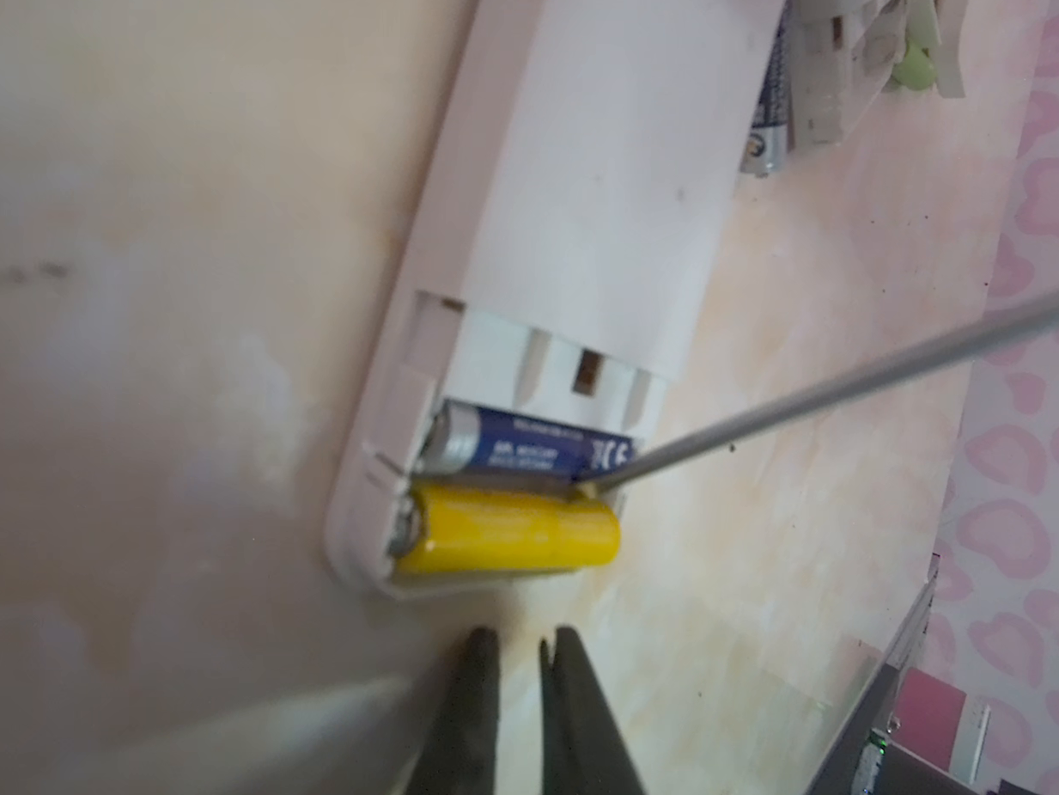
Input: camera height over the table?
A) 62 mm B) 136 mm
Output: A
